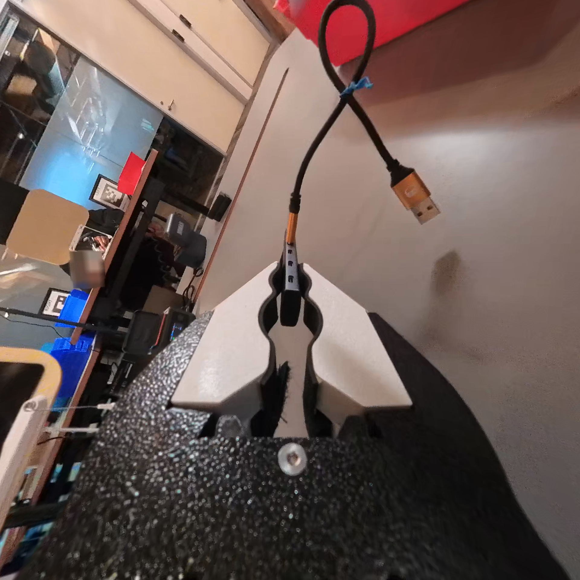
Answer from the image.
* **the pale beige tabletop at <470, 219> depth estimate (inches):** 5.8
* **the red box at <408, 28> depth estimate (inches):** 9.6
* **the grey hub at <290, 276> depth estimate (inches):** 4.9
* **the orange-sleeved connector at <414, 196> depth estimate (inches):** 5.6
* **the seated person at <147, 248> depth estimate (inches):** 60.8
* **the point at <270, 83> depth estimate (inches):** 23.2
